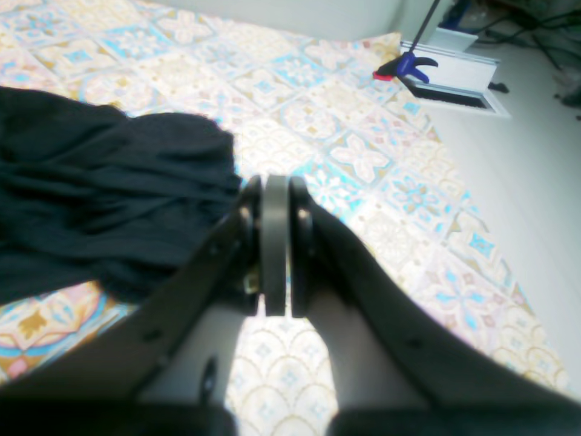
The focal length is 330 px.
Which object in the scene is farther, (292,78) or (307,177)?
(292,78)

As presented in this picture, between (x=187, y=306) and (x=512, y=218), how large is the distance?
0.500 metres

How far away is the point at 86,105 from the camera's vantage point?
35.5cm

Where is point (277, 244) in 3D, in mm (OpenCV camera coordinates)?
(-4, 7, 95)

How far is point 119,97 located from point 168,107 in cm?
5.8

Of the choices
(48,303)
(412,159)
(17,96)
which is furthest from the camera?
(412,159)

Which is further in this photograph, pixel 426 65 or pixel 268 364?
pixel 426 65

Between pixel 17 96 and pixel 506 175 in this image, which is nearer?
pixel 17 96

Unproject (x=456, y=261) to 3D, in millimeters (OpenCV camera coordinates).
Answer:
(184, 49, 374)

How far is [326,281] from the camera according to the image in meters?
0.084

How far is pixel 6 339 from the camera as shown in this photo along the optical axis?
219 mm

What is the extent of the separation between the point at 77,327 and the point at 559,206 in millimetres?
621

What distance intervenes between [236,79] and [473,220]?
1.231ft

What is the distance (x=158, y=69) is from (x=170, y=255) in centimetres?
29.8

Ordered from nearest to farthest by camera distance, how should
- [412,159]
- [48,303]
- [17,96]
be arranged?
[48,303] → [17,96] → [412,159]

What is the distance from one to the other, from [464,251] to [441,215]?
0.053 metres

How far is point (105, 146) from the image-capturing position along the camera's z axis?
322mm

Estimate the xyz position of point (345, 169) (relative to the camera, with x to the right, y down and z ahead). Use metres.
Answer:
(0.069, -0.061, 0.420)

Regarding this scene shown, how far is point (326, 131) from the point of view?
459 mm

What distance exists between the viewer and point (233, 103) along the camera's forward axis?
44.4 centimetres

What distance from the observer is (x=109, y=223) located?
0.932 feet

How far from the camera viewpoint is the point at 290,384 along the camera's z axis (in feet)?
0.821

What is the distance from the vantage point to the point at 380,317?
62 millimetres
